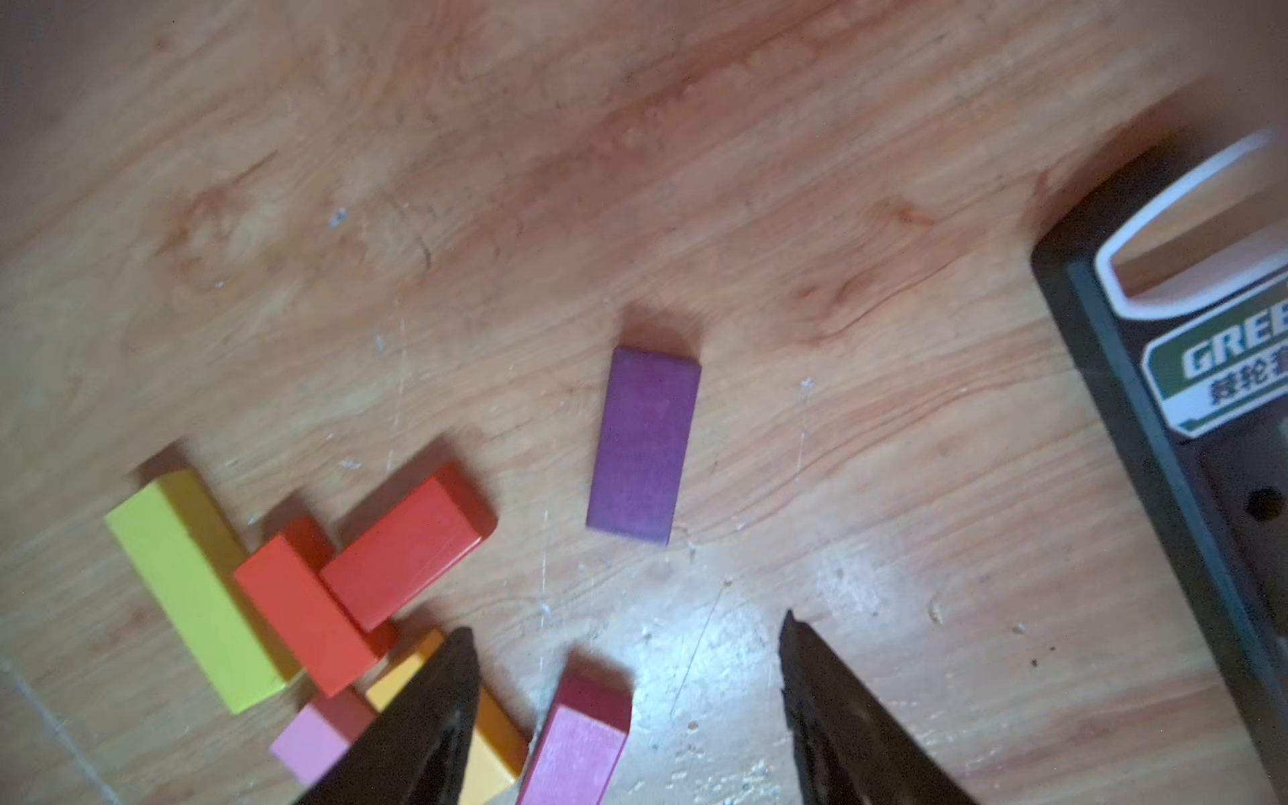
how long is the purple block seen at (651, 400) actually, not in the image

59 millimetres

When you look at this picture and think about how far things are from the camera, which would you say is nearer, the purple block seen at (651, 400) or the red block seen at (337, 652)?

the purple block

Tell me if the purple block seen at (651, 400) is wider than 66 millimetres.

no

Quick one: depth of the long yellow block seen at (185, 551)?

175 millimetres

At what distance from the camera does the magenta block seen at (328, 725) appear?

178 millimetres

